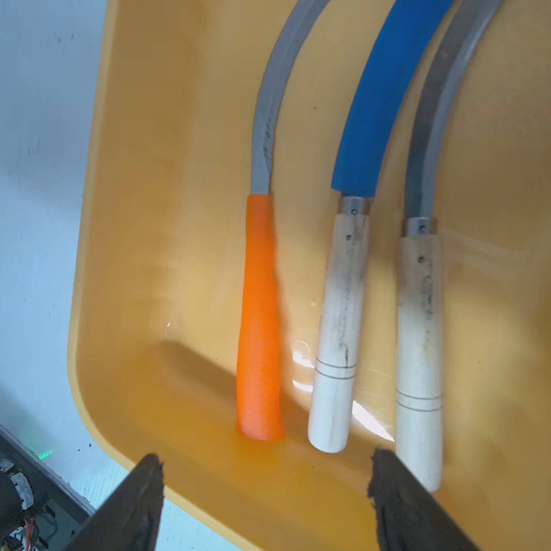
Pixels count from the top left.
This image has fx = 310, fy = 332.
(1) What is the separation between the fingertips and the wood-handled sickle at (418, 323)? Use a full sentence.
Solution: The distance separating the wood-handled sickle at (418, 323) from the fingertips is 10.7 cm.
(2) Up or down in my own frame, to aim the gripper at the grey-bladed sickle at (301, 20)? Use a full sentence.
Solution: In the gripper frame, pointing straight at the grey-bladed sickle at (301, 20) requires the gripper to move up.
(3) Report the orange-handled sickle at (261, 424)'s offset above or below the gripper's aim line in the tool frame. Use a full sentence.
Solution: For the arm to point straight at the orange-handled sickle at (261, 424), its up/down shift in the gripper frame is 7.0 cm down.
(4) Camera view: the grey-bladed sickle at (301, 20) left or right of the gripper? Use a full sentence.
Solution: Relative to the gripper, the grey-bladed sickle at (301, 20) is on the right.
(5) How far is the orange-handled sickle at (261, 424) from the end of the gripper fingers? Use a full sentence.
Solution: Right now, the orange-handled sickle at (261, 424) is 10.3 cm from the gripper tips.
